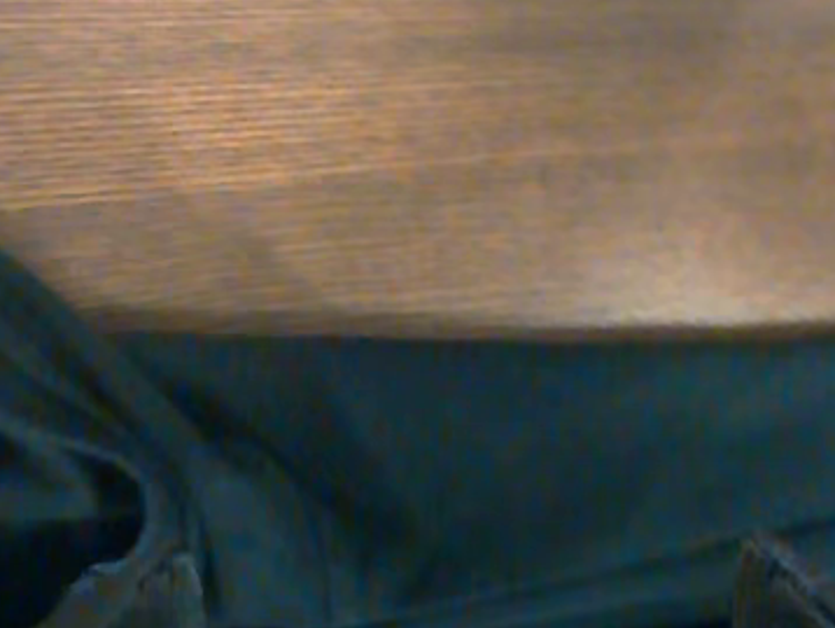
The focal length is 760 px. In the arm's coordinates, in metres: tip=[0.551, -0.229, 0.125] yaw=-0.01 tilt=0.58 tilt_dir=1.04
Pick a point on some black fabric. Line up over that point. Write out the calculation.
Black fabric: pixel (467, 514)
Going straight down, the gripper lands at: (329, 443)
Error right in the picture ≈ 0.041 m
Error up in the picture ≈ -0.023 m
Picture right, in the arm's axes = (cos(yaw), sin(yaw)) = (cos(-0.01), sin(-0.01)) = (1.000, -0.010)
Picture up, in the arm's axes = (-sin(yaw), cos(yaw)) = (0.010, 1.000)
Move = error right × picture right + error up × picture up = 0.041 × (1.000, -0.010) + (-0.023) × (0.010, 1.000) = (0.041, -0.023) m
Target = tip + move = (0.551, -0.229) + (0.041, -0.023) = (0.592, -0.252) m
Length of the move = √(0.041² + (-0.023)²) = 0.047 m
Lined up before moving (within 0.02 m)? 0.047 ≥ 0.02, so no
